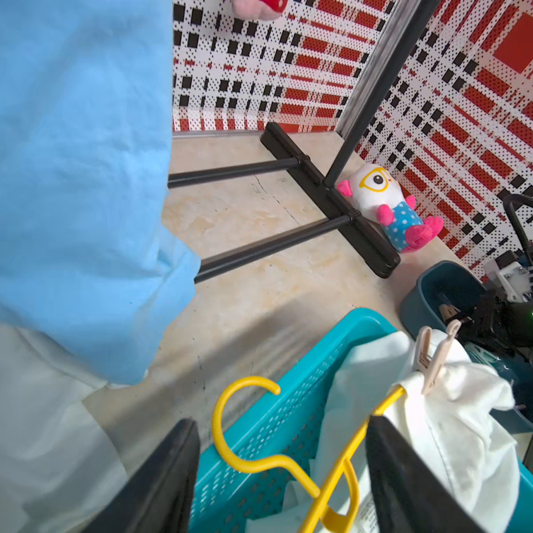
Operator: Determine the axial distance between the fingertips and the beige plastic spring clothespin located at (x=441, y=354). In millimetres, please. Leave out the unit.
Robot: 133
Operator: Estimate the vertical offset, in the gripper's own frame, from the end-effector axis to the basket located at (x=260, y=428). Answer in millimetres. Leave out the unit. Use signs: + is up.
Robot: -119
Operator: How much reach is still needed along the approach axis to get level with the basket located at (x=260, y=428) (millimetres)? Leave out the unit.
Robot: 87
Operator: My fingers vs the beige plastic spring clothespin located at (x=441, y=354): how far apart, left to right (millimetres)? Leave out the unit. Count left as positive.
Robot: -137
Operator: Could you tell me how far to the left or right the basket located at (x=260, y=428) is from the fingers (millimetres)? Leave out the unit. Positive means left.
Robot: 16
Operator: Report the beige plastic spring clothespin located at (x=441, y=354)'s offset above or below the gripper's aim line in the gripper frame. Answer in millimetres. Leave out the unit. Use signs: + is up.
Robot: -92
